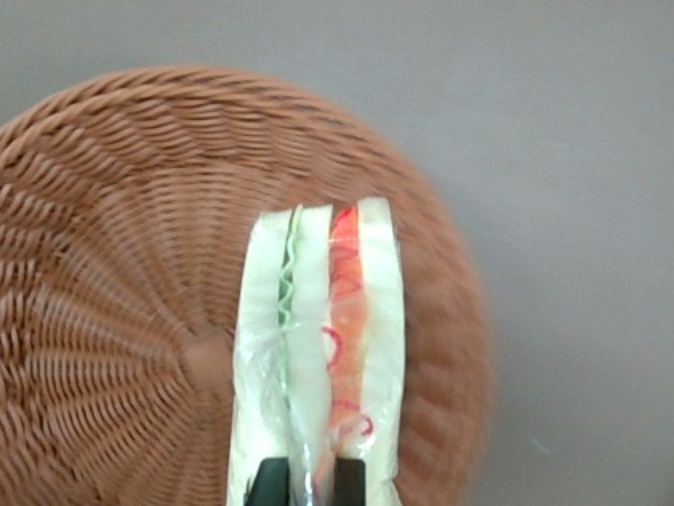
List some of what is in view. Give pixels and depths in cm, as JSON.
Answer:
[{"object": "sandwich", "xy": [325, 340], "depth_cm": 16.7}, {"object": "basket", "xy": [69, 364], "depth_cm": 34.9}]

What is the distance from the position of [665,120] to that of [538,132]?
68 mm

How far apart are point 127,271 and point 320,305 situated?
0.663 ft

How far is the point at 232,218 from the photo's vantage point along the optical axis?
337 millimetres

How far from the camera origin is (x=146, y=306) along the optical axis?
13.56 inches

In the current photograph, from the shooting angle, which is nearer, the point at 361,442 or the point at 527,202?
the point at 361,442

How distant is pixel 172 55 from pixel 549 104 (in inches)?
8.07

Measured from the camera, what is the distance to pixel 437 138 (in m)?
0.338

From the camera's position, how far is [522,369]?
34.3 centimetres

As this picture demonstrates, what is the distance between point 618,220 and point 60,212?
0.988ft

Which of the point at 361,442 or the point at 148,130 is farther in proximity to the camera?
the point at 148,130

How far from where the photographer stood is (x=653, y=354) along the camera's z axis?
33.8 centimetres

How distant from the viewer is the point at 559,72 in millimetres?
331

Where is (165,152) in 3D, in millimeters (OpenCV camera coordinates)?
(-89, -51, 329)

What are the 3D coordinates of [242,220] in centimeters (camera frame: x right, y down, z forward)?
(-5.0, -1.7, 33.7)

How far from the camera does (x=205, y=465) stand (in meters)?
0.344

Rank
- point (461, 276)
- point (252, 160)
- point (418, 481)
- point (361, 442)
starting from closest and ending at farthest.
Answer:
point (361, 442), point (461, 276), point (418, 481), point (252, 160)

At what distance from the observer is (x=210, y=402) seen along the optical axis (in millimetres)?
343
